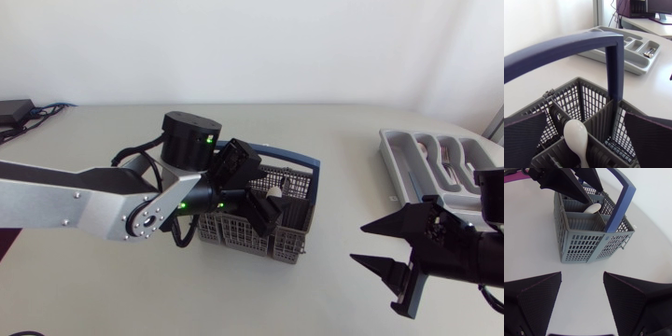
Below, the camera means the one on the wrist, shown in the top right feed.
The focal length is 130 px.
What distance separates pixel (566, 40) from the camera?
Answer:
83 millimetres
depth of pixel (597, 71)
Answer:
441 millimetres
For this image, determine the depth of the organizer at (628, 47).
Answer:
501 millimetres
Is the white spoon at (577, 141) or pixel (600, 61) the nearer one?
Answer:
the white spoon at (577, 141)
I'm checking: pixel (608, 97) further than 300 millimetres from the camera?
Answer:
no
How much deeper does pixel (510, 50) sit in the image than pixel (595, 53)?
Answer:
134 millimetres
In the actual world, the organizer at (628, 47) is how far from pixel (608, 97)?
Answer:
394 millimetres
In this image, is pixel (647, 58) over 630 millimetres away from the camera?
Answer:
no
